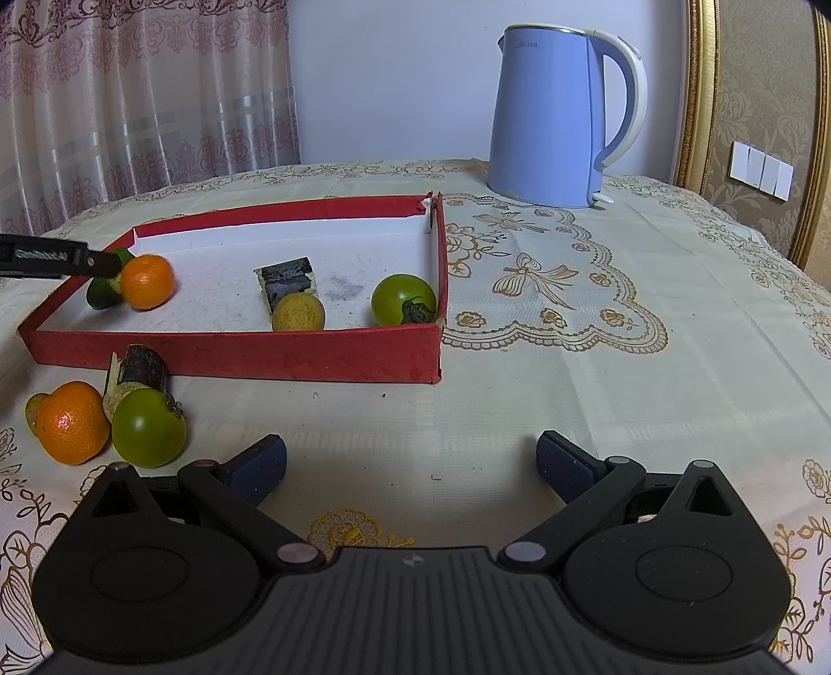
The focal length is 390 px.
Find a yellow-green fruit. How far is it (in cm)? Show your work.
Position in the image: (299, 312)
Opposite edges: (272, 312), (324, 311)
Apparent span = sqrt((324 - 272)^2 + (312 - 311)^2) = 52 px
Physical span ≈ 2.8 cm
Depth = focal length * physical span / apparent span = 390 * 2.8 / 52 = 21.0 cm
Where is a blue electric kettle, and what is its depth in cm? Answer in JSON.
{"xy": [550, 114], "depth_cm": 36.6}
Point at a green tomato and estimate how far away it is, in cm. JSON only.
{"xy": [402, 299], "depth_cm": 19.7}
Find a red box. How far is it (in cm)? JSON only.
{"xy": [258, 359], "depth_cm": 17.6}
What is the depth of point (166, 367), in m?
0.182
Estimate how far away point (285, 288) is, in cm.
21.0
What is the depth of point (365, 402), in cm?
17.7
